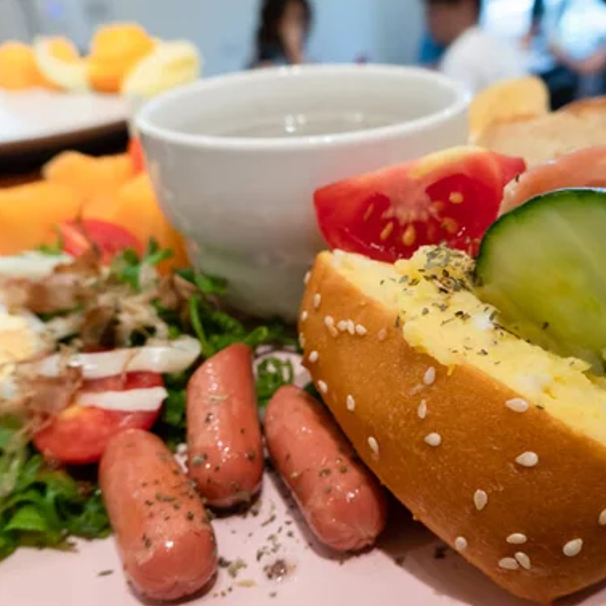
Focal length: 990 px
1. Tell me if the cucumber slice located at <593, 276> is farther away than the white ceramic cup. Yes or no?
no
2. Does the sesame seed bun lie farther from the camera than the tomato slice located at <417, 204>? Yes or no?
no
3. Seen from the camera, which is farther off, the scrambled egg or the spot at <80, 446>? Tell me briefly.
The spot at <80, 446> is the farther one.
4. Calculate the distance from the scrambled egg located at <569, 382> to the cucumber slice located at <593, 276>. Answer in cm. Tell me briefly.
About 2.0 centimetres.
5. How far off is the spot at <432, 411> from whoever took this picture? Answer in cm. Tell me briefly.
The depth is 19.3 centimetres.
6. What is the distance between the camera and the spot at <111, 300>? Answer in cm. Tell me briefly.
Roughly 26.9 centimetres.
7. What distance separates the spot at <239, 249> from the camera? Answer in cm. Tell me briefly.
Close to 27.0 centimetres.
